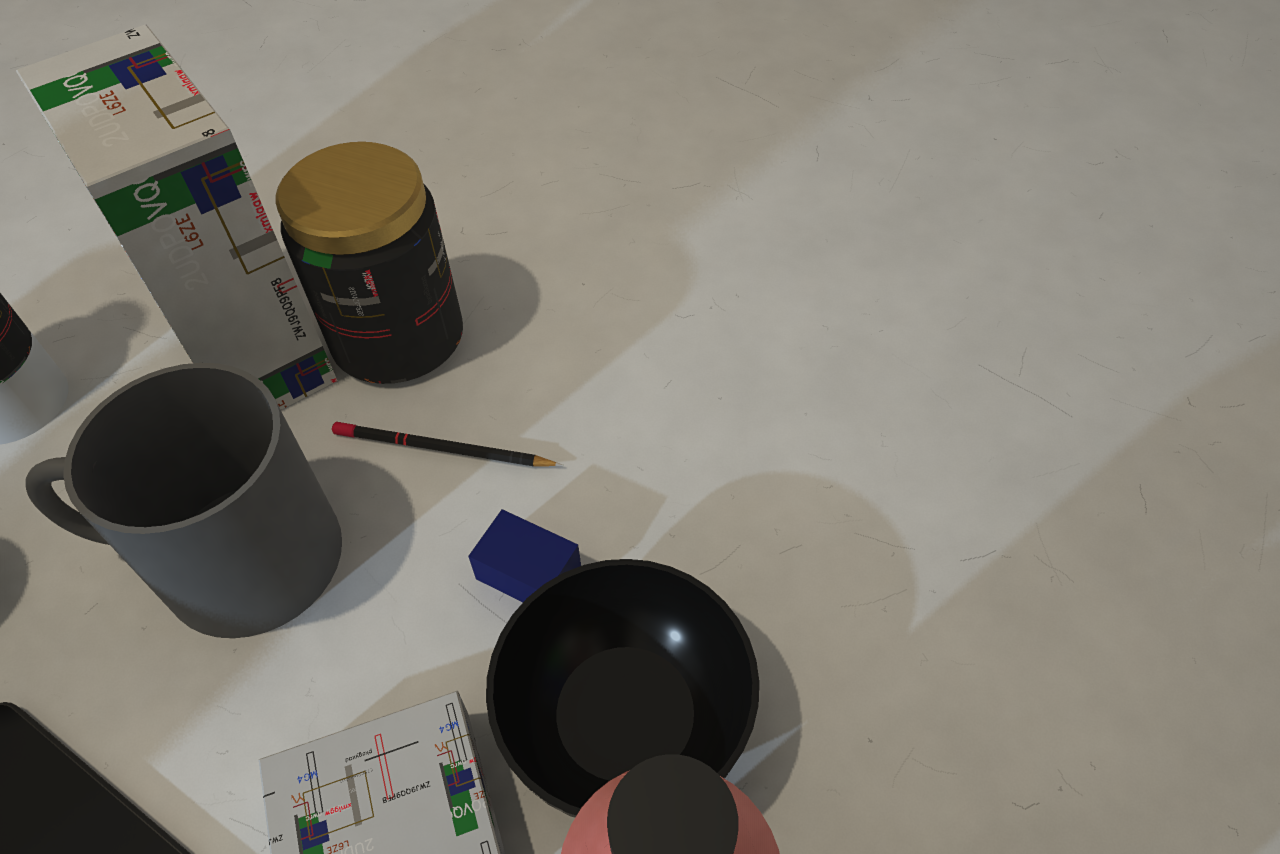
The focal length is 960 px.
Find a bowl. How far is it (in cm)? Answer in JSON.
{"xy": [619, 679], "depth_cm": 44.1}
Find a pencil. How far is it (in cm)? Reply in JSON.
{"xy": [440, 445], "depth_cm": 51.8}
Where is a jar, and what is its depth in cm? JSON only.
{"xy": [371, 260], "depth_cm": 47.4}
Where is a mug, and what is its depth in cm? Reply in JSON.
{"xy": [185, 471], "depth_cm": 47.7}
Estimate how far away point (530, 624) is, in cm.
42.9
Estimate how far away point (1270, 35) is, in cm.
74.5
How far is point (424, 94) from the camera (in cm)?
71.8
